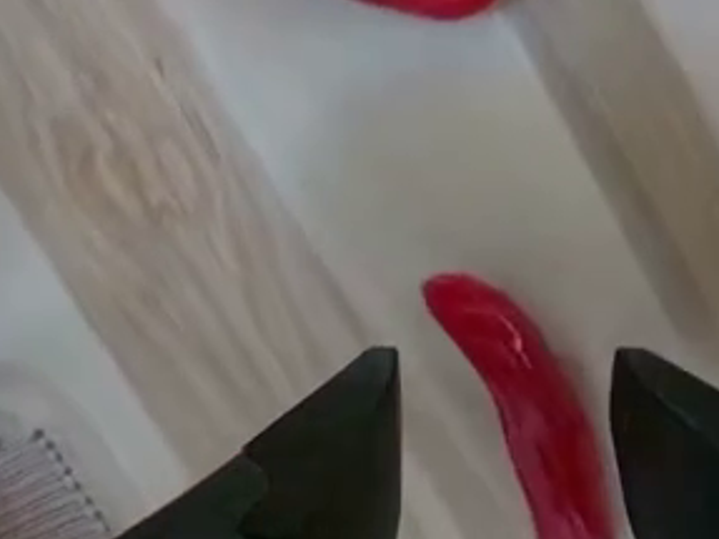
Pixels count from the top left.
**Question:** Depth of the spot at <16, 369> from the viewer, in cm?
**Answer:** 15.7 centimeters

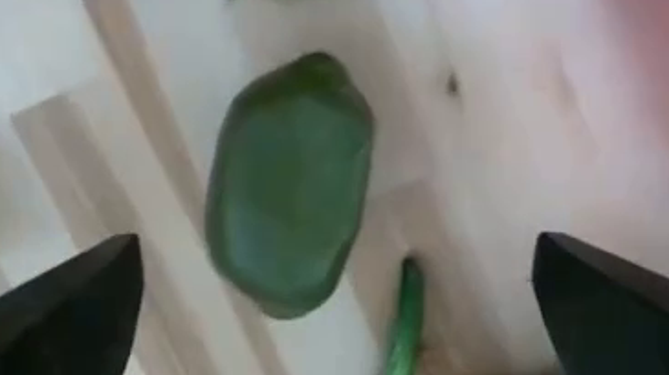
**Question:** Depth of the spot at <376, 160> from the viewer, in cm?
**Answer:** 19.9 centimeters

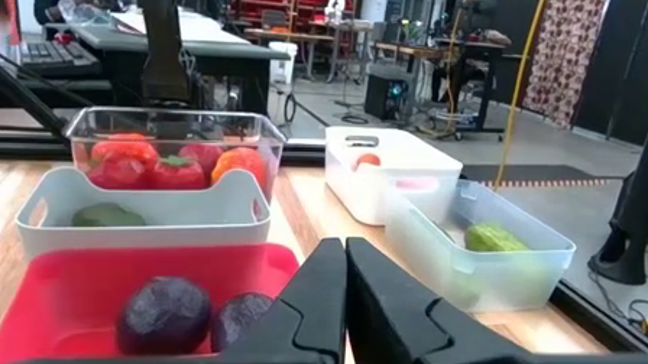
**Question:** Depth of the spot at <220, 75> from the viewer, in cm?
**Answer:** 149.9 centimeters

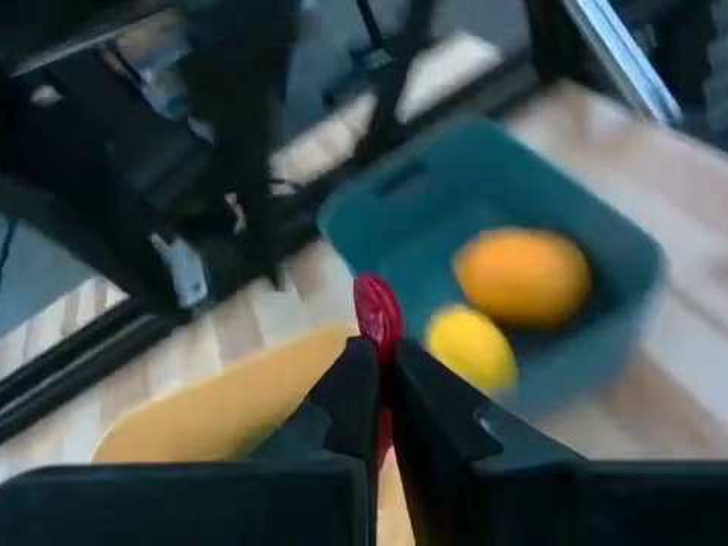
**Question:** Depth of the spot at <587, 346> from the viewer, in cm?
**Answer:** 23.5 centimeters

